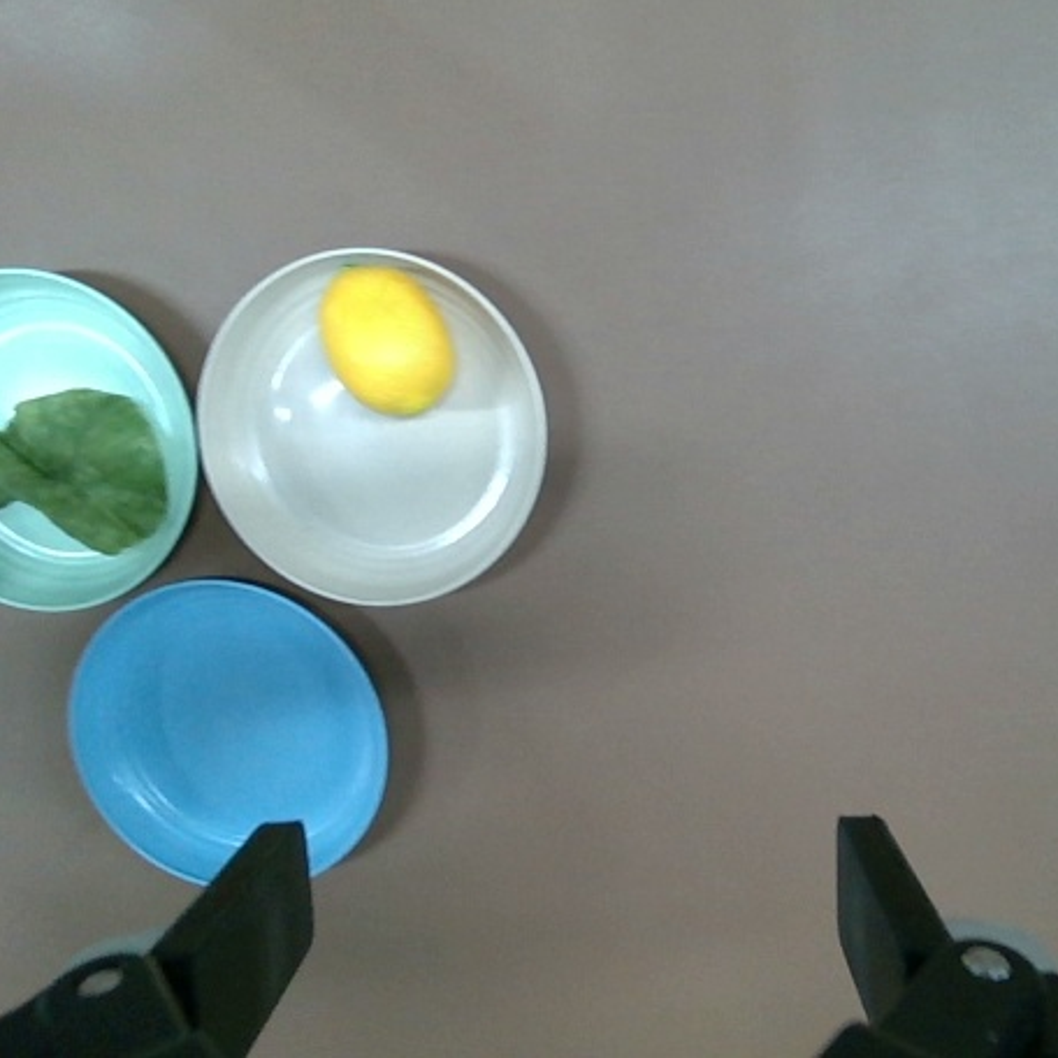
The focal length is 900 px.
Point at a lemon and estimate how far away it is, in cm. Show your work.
Pixel: (383, 332)
Edge pixels: (350, 268), (421, 409)
Size in pixels = sqrt((421 - 350)^2 + (409 - 268)^2) = 158 px
Actual size: about 7.9 cm
Depth = focal length * actual size / size in pixels = 900 * 7.9 / 158 = 45.0 cm
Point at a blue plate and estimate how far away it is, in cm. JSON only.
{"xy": [223, 720], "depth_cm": 54.4}
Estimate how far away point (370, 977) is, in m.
0.575
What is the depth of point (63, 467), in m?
0.506
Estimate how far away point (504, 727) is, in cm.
53.9
